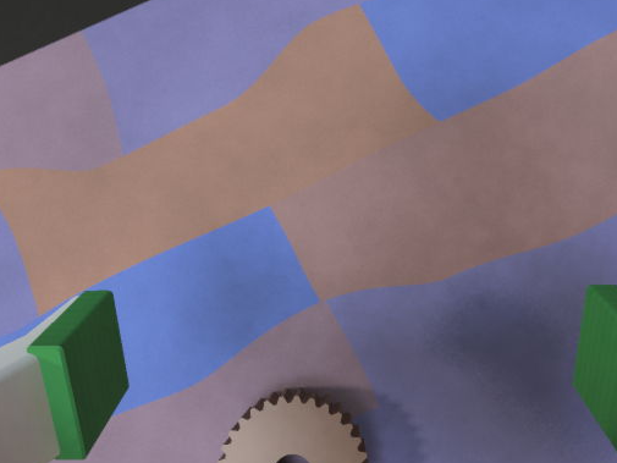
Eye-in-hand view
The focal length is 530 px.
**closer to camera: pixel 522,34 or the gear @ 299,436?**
the gear @ 299,436

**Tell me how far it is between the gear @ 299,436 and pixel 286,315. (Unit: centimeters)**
4.4cm

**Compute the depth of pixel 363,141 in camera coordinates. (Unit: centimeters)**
21.2cm

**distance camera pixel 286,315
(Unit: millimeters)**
204mm

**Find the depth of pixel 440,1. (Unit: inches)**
8.6in

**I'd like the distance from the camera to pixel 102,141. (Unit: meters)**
0.218m

